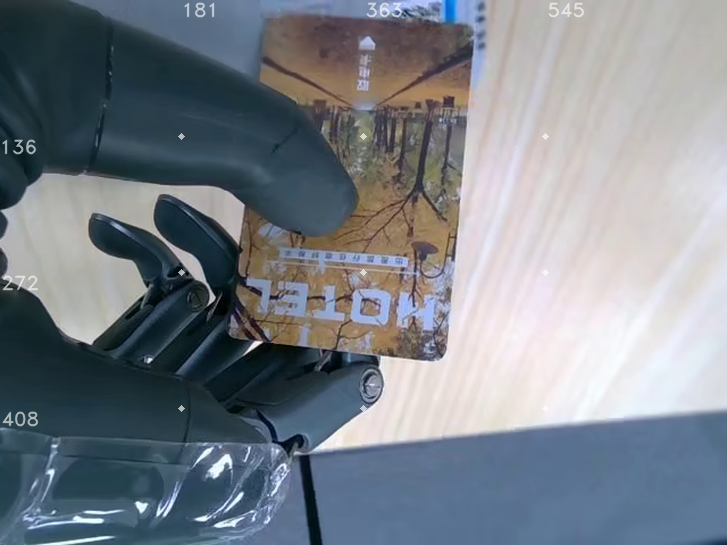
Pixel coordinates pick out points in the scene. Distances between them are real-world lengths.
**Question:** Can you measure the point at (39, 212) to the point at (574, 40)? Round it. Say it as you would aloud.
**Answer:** twenty centimetres

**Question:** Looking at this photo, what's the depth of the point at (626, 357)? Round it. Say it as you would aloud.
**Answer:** thirty centimetres

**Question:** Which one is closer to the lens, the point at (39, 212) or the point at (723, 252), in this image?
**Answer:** the point at (39, 212)

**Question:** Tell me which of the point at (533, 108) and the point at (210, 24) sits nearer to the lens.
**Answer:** the point at (210, 24)

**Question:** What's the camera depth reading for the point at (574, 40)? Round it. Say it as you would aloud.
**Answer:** eighteen centimetres

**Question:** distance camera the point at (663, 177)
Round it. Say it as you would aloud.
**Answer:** twenty-two centimetres

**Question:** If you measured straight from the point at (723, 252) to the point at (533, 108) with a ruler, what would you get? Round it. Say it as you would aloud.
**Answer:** fifteen centimetres

